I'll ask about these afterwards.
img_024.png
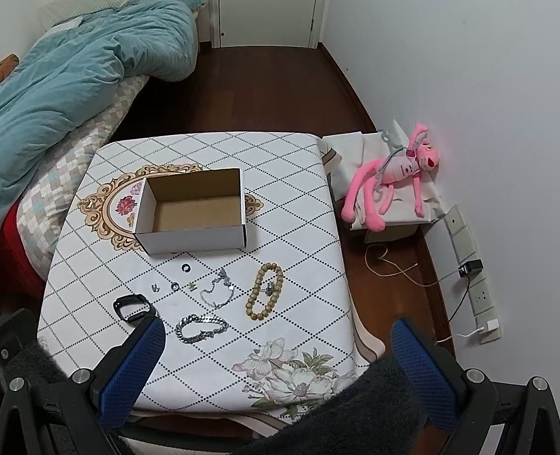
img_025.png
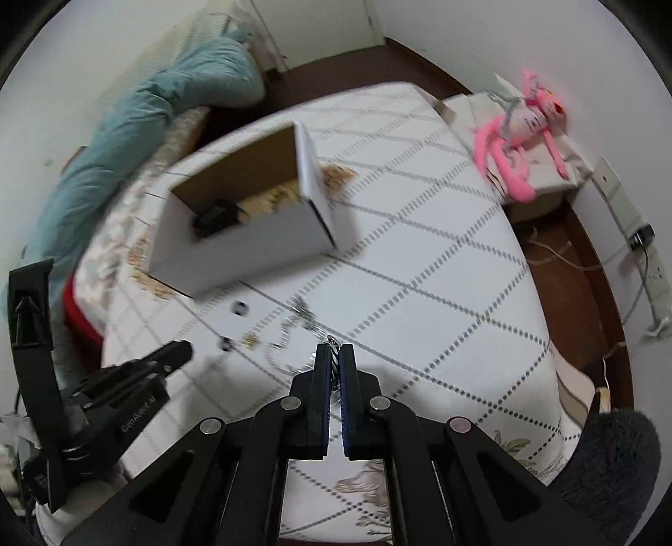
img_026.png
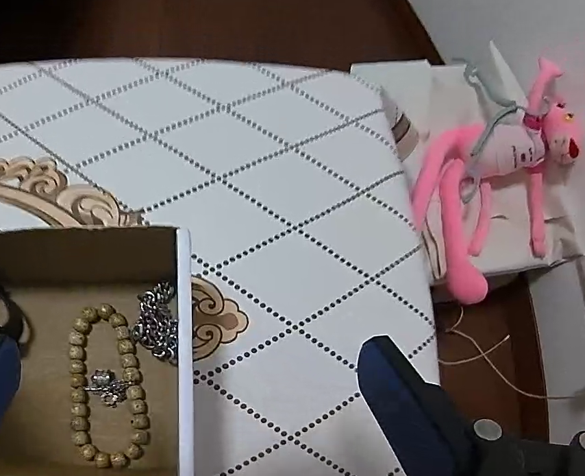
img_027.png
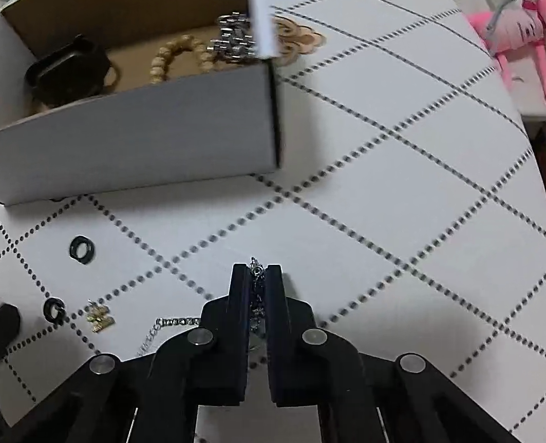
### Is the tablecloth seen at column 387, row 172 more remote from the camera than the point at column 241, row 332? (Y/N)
Y.

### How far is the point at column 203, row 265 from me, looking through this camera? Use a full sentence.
Along the camera's viewing axis, the point at column 203, row 265 is 5.3 inches out.

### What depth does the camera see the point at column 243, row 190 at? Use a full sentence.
From where the picture was taken, the point at column 243, row 190 is about 5.7 inches away.

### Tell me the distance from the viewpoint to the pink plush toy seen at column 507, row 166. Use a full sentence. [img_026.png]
The distance from the camera to the pink plush toy seen at column 507, row 166 is 25.6 inches.

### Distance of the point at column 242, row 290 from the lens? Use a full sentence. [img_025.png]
The point at column 242, row 290 is at a depth of 9.5 inches.

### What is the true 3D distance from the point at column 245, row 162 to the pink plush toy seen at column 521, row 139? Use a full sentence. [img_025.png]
distance from the point at column 245, row 162 to the pink plush toy seen at column 521, row 139 is roughly 26.9 inches

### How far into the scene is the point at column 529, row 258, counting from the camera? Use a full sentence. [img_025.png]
Along the camera's viewing axis, the point at column 529, row 258 is 22.3 inches out.

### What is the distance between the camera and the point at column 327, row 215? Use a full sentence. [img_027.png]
The range from the camera to the point at column 327, row 215 is 5.5 inches.

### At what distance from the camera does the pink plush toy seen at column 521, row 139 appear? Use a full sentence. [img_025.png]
From the look of it, the pink plush toy seen at column 521, row 139 is 18.5 inches from the camera.

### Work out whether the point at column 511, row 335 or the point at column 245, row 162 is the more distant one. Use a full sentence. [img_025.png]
Of the pair the point at column 511, row 335 and the point at column 245, row 162, the one farther out is the point at column 245, row 162.

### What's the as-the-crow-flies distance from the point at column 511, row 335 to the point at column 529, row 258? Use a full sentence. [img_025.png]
A straight line from the point at column 511, row 335 to the point at column 529, row 258 would be 23.2 inches long.

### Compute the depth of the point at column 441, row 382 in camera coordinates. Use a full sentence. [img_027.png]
The distance from the camera to the point at column 441, row 382 is 2.2 inches.

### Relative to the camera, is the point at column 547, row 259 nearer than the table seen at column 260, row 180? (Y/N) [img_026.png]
N.

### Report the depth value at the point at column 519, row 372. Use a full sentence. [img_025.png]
The distance from the camera to the point at column 519, row 372 is 5.7 inches.

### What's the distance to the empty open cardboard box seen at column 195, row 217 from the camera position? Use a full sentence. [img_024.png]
The distance from the camera to the empty open cardboard box seen at column 195, row 217 is 18.7 inches.

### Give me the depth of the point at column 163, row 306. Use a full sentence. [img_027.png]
The camera depth at the point at column 163, row 306 is 5.1 inches.

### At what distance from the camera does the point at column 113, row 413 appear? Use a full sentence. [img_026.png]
Along the camera's viewing axis, the point at column 113, row 413 is 8.2 inches out.

